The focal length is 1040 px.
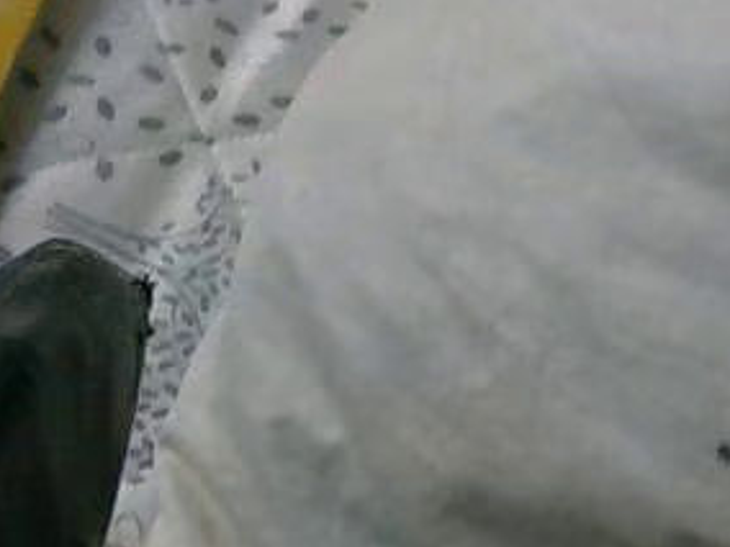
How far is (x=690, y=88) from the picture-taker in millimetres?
188

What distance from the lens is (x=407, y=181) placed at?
0.695ft

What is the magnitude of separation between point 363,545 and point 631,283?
0.280ft

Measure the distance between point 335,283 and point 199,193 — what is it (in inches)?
4.35

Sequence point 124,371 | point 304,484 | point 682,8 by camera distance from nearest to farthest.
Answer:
point 124,371
point 682,8
point 304,484

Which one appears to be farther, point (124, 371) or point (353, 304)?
point (353, 304)

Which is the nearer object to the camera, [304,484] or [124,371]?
[124,371]

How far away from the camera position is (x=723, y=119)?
0.602ft

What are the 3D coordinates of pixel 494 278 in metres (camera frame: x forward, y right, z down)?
(0.198, 0.025, 0.001)

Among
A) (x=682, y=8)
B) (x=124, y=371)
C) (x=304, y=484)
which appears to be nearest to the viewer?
(x=124, y=371)

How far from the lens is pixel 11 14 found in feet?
1.016

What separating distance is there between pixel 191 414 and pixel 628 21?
0.134 meters

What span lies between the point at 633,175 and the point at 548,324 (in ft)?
0.103

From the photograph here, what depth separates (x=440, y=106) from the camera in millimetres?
215

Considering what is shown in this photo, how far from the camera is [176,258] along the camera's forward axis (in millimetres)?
302

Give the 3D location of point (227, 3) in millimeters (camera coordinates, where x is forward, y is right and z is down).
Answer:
(368, -48, -94)

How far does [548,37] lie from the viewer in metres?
0.209

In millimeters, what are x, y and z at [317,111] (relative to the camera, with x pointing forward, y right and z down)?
(241, -11, -37)

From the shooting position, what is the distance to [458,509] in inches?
8.33

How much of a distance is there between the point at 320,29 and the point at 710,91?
0.680ft

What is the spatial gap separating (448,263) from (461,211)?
0.034 ft

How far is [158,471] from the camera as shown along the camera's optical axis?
0.261 m
